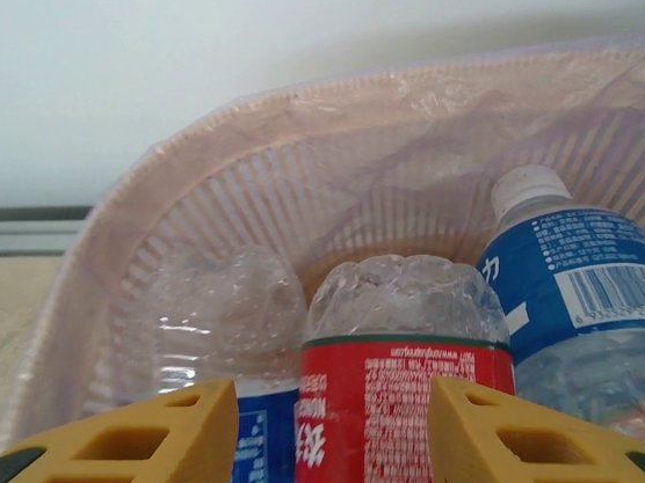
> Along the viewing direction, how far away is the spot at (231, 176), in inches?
About 7.1 in
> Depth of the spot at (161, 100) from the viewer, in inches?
About 17.0 in
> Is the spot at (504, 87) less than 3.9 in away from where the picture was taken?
No
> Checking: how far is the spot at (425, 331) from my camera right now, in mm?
About 113 mm
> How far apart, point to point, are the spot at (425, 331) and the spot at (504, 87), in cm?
About 9.8 cm
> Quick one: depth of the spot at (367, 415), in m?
About 0.107 m
